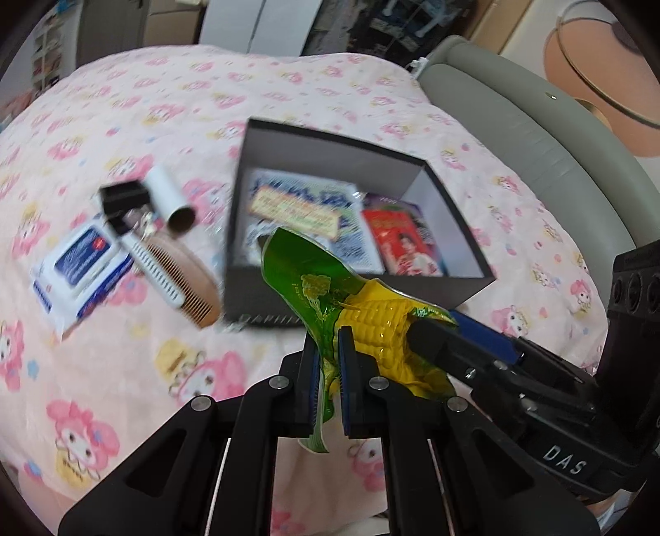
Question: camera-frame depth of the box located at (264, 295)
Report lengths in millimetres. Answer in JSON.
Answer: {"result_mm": 194}

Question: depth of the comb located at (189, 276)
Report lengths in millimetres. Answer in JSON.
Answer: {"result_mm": 227}

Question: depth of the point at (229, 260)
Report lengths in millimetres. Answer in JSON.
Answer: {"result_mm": 159}

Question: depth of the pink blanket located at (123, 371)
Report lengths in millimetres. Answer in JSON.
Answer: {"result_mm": 160}

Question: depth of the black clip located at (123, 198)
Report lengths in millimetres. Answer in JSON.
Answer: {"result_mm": 217}

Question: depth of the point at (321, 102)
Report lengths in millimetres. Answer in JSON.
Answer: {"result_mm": 612}

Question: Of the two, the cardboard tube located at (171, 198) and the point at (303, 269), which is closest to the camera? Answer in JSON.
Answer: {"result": "point at (303, 269)"}

